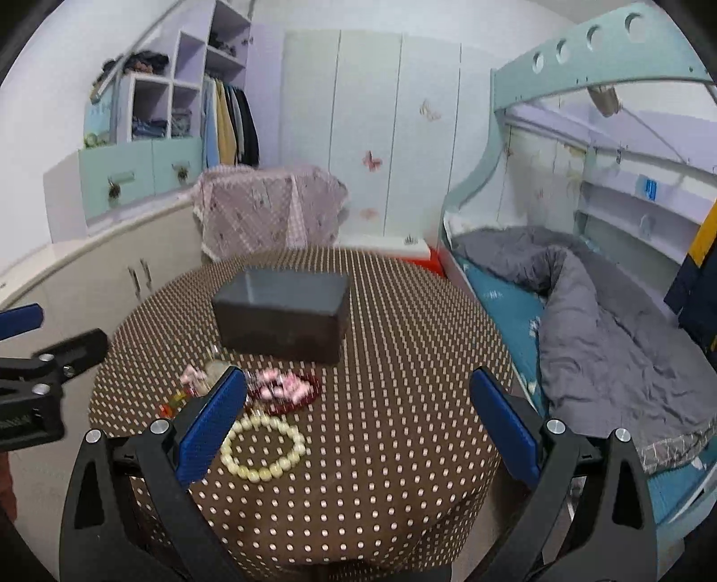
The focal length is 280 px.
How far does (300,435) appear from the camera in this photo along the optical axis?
8.00 inches

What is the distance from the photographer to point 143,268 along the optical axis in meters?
0.747

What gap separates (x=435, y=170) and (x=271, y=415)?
68.62 inches

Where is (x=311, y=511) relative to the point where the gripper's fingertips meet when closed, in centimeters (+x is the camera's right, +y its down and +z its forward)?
(-3.3, 11.5, 1.6)

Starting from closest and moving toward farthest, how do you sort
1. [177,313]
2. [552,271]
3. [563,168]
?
[177,313]
[552,271]
[563,168]

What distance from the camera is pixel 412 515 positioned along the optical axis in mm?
143

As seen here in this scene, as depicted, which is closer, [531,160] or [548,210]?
[531,160]

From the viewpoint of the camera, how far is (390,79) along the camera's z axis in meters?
1.344

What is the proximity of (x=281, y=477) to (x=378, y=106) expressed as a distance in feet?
5.975

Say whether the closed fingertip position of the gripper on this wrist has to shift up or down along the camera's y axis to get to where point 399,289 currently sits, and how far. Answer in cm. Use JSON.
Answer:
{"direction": "up", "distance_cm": 4.0}

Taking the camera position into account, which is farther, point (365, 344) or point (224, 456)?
point (365, 344)

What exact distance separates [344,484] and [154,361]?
0.258 metres

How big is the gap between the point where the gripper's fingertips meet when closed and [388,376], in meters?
0.157

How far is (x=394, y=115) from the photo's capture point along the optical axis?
57.47 inches

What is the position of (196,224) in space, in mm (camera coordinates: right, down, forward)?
(-708, -298, 1049)

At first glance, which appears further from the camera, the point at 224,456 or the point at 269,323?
the point at 269,323

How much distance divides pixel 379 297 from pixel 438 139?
1.532 meters

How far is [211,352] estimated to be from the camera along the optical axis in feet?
0.938

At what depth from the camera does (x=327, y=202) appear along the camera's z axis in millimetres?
1448

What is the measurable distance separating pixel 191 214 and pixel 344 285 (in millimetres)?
1032

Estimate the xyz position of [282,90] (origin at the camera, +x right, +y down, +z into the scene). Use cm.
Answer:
(-48.3, -130.2, 139.5)

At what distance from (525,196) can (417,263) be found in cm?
96.3

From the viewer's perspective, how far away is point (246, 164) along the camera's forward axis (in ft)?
4.626

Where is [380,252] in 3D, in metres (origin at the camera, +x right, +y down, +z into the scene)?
(0.132, -0.228, 1.578)

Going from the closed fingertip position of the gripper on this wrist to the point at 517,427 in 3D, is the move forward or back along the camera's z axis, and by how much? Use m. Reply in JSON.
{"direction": "back", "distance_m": 0.060}

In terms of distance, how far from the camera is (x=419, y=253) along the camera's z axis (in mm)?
1545

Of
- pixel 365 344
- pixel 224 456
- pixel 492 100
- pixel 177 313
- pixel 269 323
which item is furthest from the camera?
pixel 492 100
